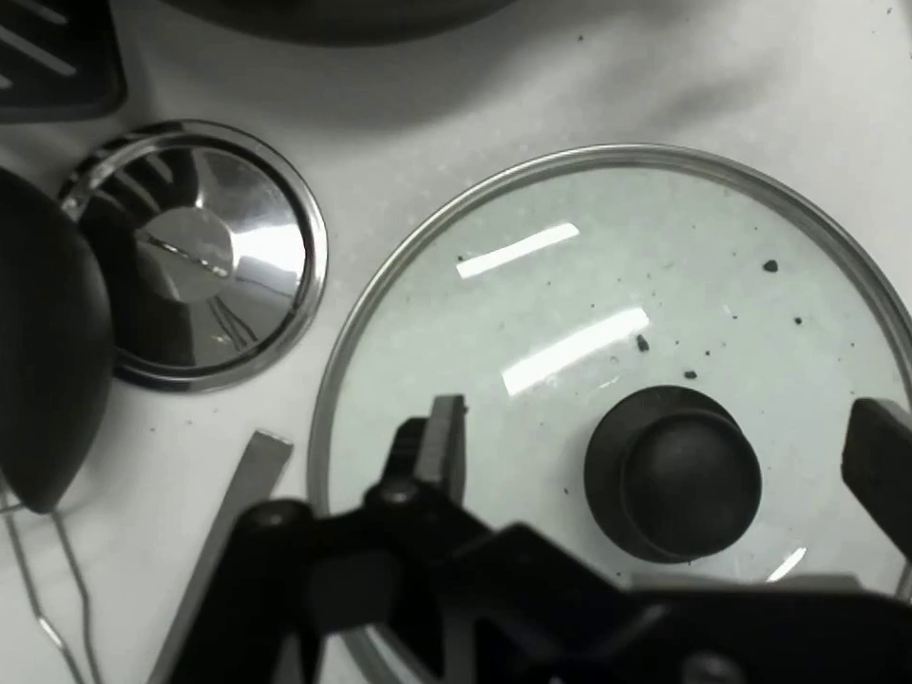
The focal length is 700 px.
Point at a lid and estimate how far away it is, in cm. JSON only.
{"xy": [189, 202], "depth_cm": 27.2}
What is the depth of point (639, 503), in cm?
23.6
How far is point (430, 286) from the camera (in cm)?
28.4
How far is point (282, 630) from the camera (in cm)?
8.4
